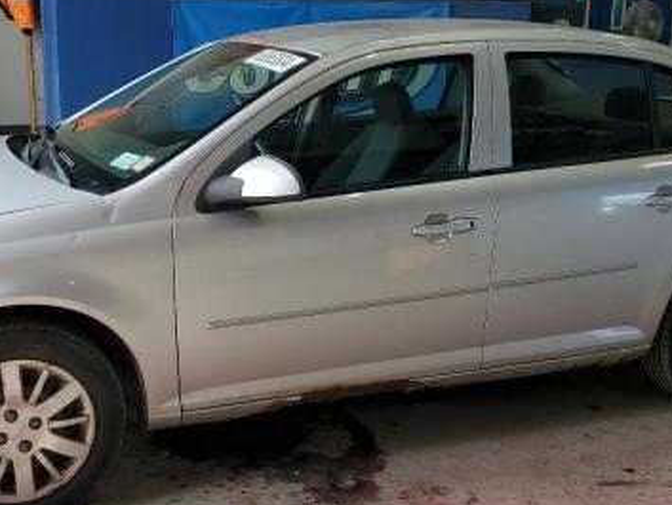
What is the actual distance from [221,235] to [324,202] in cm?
36

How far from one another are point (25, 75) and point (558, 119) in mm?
7886

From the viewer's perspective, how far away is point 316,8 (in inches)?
254

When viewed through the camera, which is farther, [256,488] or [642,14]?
[642,14]

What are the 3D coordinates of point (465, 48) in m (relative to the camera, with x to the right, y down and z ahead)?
(0.45, -0.71, 3.26)

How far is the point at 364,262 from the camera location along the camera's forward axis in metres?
3.02

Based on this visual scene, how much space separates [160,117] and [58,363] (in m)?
1.06

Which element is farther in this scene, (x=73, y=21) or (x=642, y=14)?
(x=642, y=14)

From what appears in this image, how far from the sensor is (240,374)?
2985mm

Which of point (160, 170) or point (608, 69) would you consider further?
point (608, 69)

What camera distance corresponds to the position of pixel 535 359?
11.4ft

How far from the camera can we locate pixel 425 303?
125 inches

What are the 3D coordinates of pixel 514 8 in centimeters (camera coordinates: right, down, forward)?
(137, -188, 720)

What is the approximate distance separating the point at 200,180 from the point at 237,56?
82 centimetres

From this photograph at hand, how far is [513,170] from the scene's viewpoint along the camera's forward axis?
3.27 m

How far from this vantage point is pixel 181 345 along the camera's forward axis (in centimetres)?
285

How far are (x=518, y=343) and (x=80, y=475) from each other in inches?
63.3

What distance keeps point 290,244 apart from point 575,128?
1227mm

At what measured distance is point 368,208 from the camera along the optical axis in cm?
301

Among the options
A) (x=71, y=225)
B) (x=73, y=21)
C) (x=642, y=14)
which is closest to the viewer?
(x=71, y=225)

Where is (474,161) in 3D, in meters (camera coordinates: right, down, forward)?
(0.47, -0.31, 3.21)

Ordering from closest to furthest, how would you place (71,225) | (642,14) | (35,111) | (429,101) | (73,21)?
(71,225)
(429,101)
(73,21)
(35,111)
(642,14)

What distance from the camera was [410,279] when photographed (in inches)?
123
